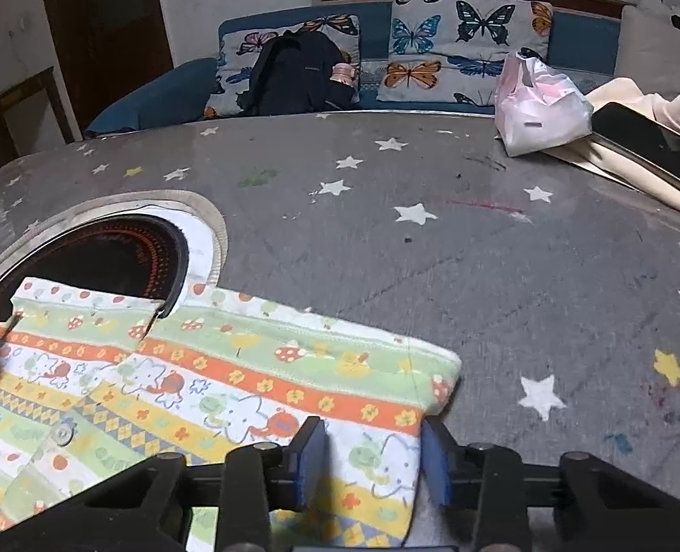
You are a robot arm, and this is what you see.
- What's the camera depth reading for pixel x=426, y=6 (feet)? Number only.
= 4.7
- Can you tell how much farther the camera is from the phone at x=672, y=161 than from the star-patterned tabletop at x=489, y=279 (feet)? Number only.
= 0.2
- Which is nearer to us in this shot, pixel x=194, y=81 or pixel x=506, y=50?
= pixel x=506, y=50
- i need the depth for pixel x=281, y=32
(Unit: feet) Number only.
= 5.3
